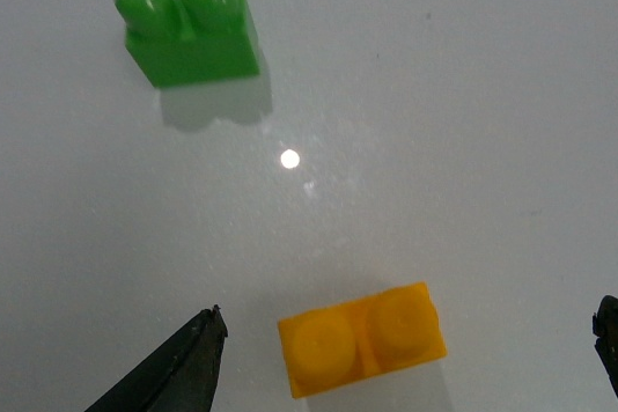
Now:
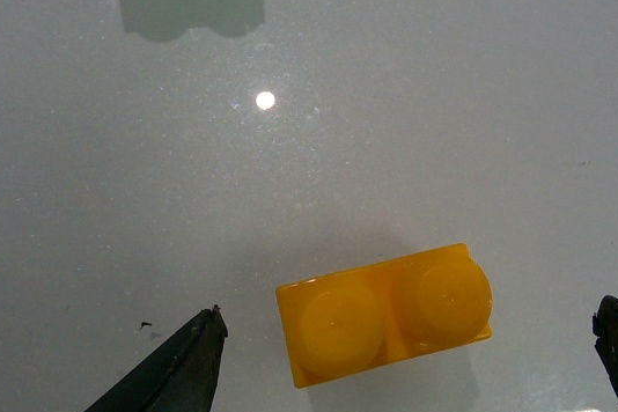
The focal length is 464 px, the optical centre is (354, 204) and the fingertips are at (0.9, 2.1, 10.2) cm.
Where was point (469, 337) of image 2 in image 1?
[420, 353]
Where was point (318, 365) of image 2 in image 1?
[307, 376]
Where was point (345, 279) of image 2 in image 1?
[328, 311]
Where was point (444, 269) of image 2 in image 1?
[400, 299]
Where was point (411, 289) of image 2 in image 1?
[375, 317]
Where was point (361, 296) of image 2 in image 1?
[338, 323]
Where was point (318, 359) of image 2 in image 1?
[306, 371]
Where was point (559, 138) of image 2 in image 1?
[514, 193]
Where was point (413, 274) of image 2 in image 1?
[378, 306]
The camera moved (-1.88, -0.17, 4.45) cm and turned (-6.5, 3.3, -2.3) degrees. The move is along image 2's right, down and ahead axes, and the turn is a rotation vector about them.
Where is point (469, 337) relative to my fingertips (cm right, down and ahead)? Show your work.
Match in image 1: (420, 353)
Lens distortion: small
With the camera's turn undone = (420, 353) rotated by (6.5, -3.3, 2.3) degrees = (387, 298)
Shift in x = 387 - 469 = -82 px
Pixels from centre = 387 - 354 = 33 px
Depth = (focal length × move right - pixels from centre × move ahead) / shift = (464 × (-1.88) - 33 × 4.45) / (-82) = (-872.32 - 146.85) / (-82) = -1019.17 / (-82) = 12.4 cm
Right of the camera = (x - centre x) × depth / focal length = (469 - 354) × 12.4 / 464 = 3.1 cm
Down from the camera = (y - centre y) × depth / focal length = (337 - 204) × 12.4 / 464 = 3.6 cm
Offset = (right, down, depth) - fingertips = (3.1, 3.6, 12.4) - (0.9, 2.1, 10.2) = (2.2, 1.5, 2.2) cm
If I closed now, would that point be between the fingertips? no
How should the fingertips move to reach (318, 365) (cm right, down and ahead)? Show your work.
Match in image 1: (307, 376)
Lens distortion: small
With the camera's turn undone = (307, 376) rotated by (6.5, -3.3, 2.3) degrees = (276, 317)
Shift in y = 317 - 365 = -48 px
Pixels from centre = 317 - 204 = 113 px
Depth = (focal length × move down - pixels from centre × move ahead) / shift = (464 × (-0.17) - 113 × 4.45) / (-48) = (-78.88 - 502.85) / (-48) = -581.73 / (-48) = 12.1 cm
Right of the camera = (x - centre x) × depth / focal length = (318 - 354) × 12.1 / 464 = -0.9 cm
Down from the camera = (y - centre y) × depth / focal length = (365 - 204) × 12.1 / 464 = 4.2 cm
Offset = (right, down, depth) - fingertips = (-0.9, 4.2, 12.1) - (0.9, 2.1, 10.2) = (-1.8, 2.1, 1.9) cm
If I closed now, would that point be between the fingertips? no
